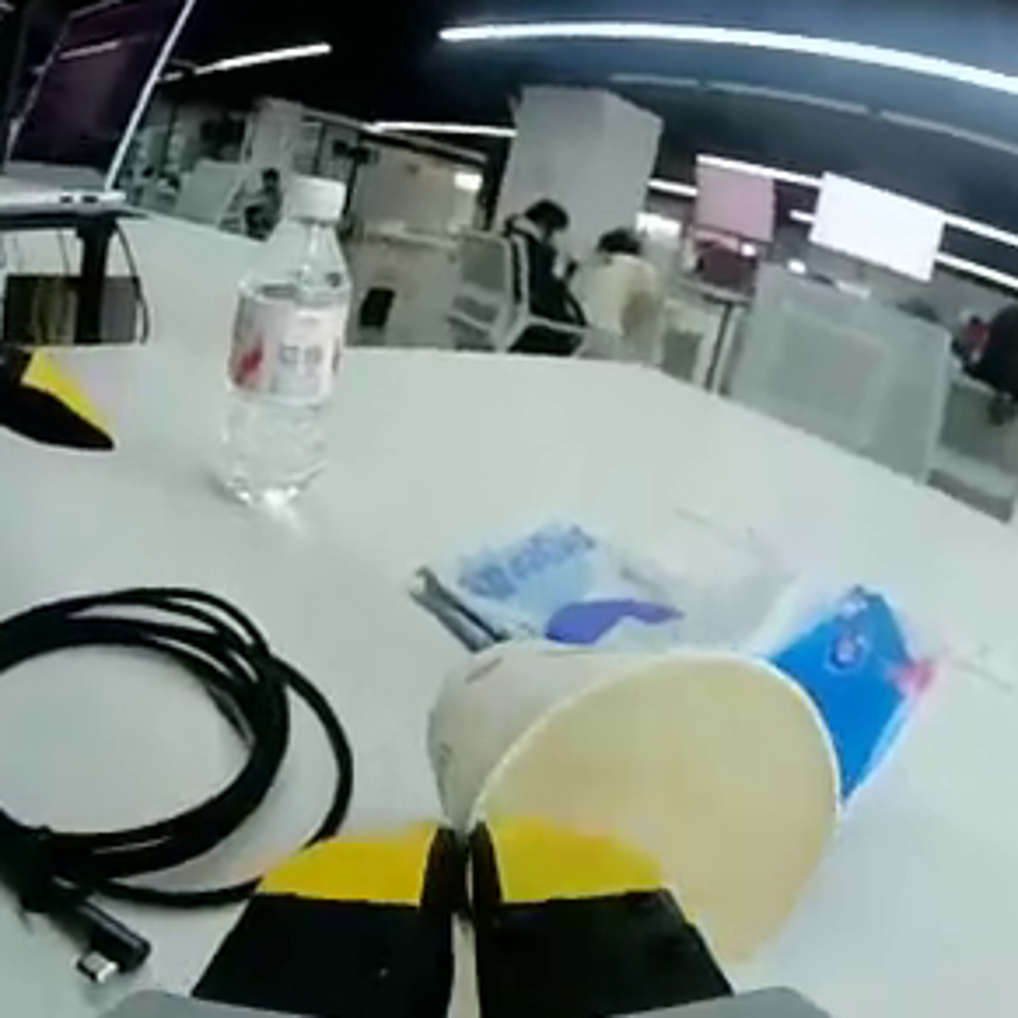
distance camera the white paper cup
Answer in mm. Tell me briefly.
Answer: Roughly 116 mm.
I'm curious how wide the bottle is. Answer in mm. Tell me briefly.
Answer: Around 55 mm, I'd say.
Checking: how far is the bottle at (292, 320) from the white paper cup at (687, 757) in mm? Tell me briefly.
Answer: Best guess: 299 mm.
